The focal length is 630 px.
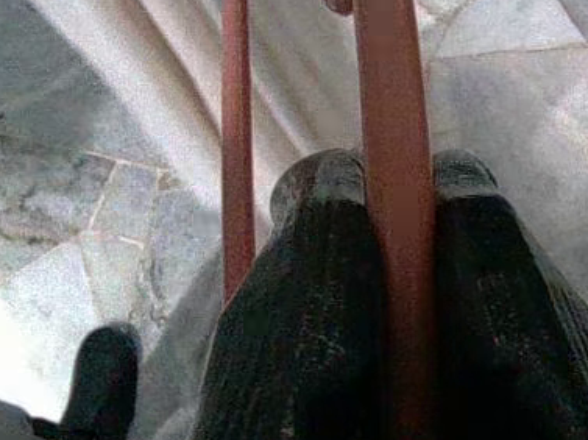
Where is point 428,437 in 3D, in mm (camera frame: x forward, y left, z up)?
(66, -14, -22)

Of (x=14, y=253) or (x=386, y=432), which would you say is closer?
(x=386, y=432)

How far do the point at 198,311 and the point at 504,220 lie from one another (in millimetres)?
662

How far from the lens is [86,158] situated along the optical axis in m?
0.79

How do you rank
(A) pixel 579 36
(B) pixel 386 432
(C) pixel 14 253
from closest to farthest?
(B) pixel 386 432
(A) pixel 579 36
(C) pixel 14 253

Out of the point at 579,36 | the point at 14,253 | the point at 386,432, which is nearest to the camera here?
the point at 386,432

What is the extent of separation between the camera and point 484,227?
0.07 meters

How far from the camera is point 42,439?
1.943 ft

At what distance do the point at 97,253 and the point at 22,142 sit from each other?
185 mm

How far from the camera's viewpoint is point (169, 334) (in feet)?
2.35

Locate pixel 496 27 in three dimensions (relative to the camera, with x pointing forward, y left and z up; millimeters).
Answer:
(698, -238, 225)

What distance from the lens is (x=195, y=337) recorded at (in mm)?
707

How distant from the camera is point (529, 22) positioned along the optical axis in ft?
2.26

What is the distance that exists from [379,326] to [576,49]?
0.71m

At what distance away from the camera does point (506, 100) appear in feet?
2.24

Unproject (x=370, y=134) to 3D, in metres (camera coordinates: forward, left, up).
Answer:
(0.076, -0.010, 0.010)

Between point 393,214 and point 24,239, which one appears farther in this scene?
point 24,239

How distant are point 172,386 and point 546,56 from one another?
54.8cm

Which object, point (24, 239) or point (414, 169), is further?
point (24, 239)

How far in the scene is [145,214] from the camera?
0.75 m

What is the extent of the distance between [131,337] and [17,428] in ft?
0.61

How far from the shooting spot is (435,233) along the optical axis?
0.238 ft
